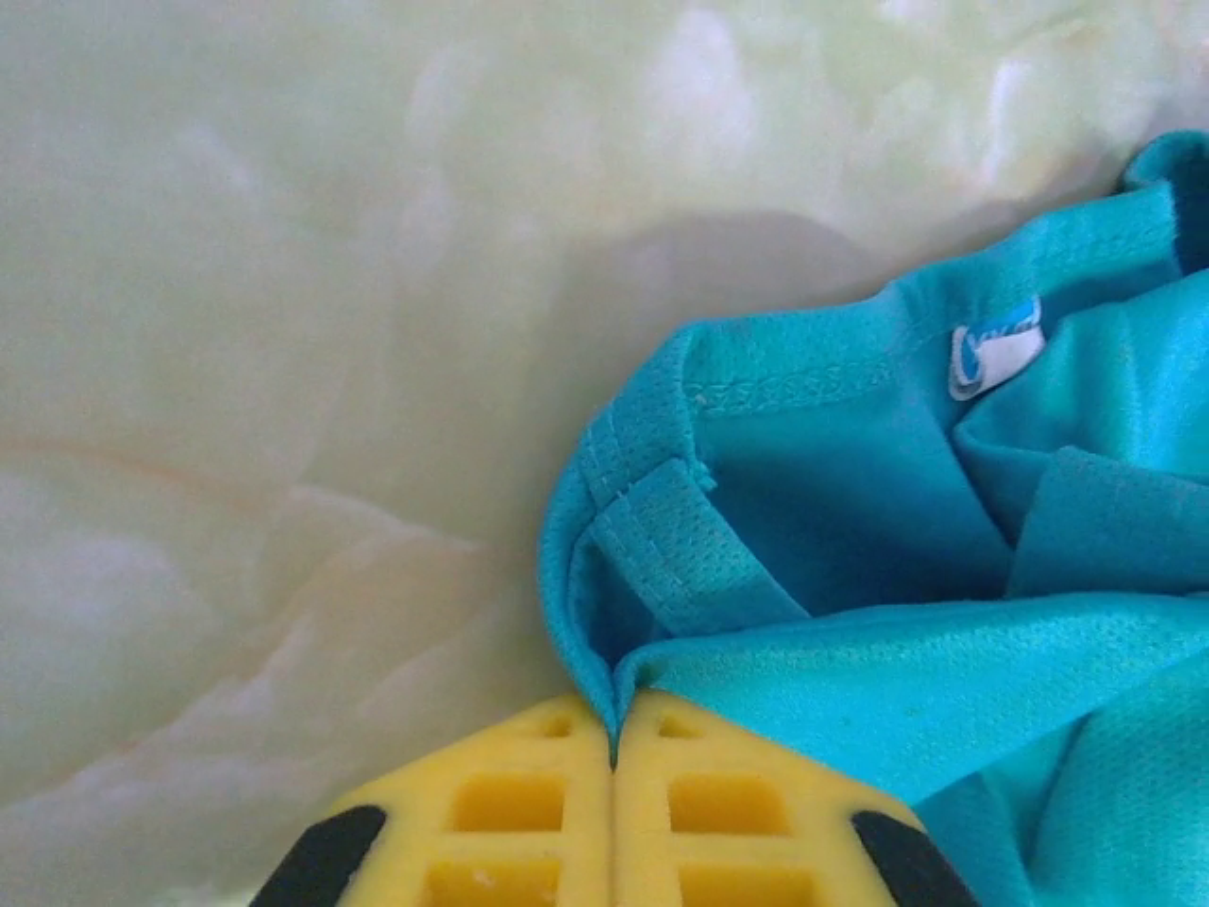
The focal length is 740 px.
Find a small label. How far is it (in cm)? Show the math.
Location: (996, 354)
Edges: (985, 324), (1007, 380)
Apparent size = sqrt((1007 - 985)^2 + (380 - 324)^2) = 60 px
Real size ≈ 1.0 cm
Distance from the camera = focal length * real size / apparent size = 740 * 1.0 / 60 = 12.3 cm
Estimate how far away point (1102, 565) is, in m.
0.102
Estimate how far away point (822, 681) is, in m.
0.094
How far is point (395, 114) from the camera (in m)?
0.080
